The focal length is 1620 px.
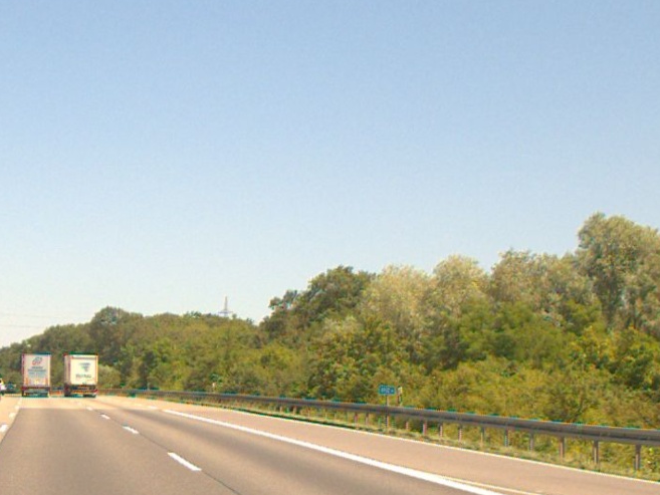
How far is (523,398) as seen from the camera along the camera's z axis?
47124 mm

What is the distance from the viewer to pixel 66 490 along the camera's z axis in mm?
21297

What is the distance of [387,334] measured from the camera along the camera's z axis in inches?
3144

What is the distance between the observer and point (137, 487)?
22019 mm
